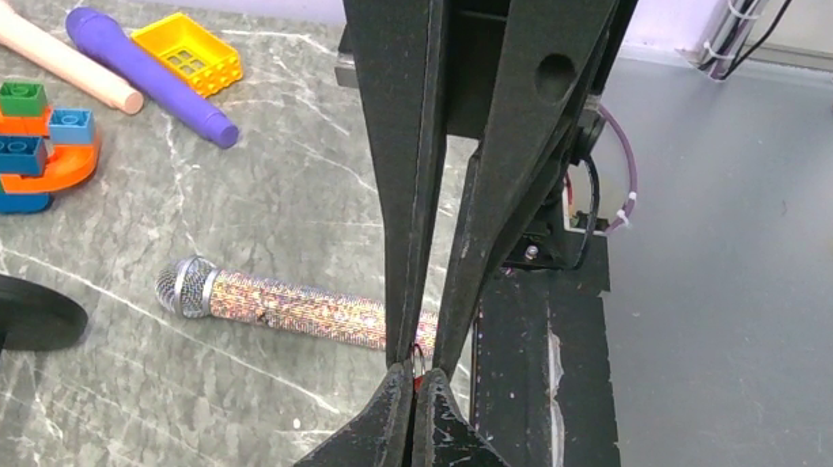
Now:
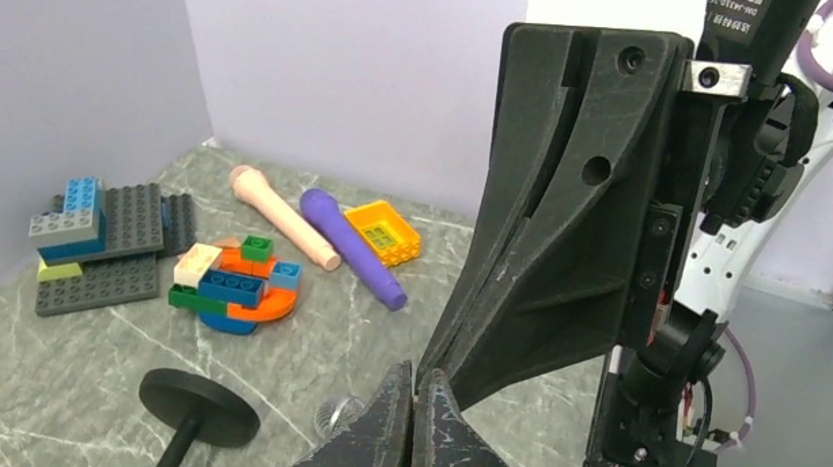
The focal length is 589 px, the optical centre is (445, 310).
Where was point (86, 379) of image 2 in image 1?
out of view
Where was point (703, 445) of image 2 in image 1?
[593, 231]
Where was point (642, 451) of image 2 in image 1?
[532, 248]
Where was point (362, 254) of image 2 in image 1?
[168, 85]
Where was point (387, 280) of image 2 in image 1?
[209, 112]
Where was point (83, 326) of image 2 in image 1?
out of view
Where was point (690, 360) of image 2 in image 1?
[572, 136]
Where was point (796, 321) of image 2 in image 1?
[665, 85]
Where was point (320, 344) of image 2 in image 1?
[143, 204]
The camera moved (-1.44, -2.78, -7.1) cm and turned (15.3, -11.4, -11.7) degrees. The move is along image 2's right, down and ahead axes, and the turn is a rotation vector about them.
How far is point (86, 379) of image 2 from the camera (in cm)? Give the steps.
In image 1: out of view, so can't triangulate
Depth by eye: about 60.8 cm
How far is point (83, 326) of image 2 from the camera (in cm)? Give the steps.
In image 1: out of view, so can't triangulate
Depth by eye: about 65.9 cm
